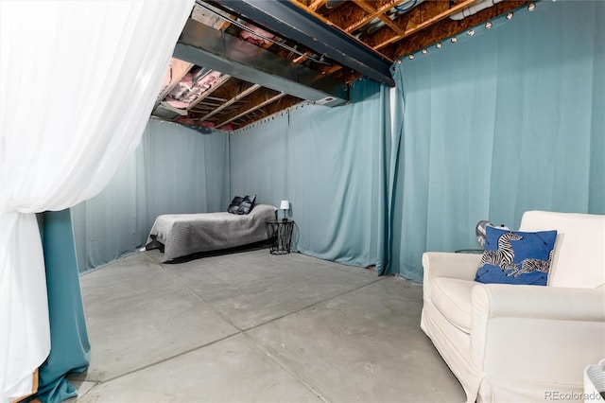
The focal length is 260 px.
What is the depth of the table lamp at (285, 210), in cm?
442.2
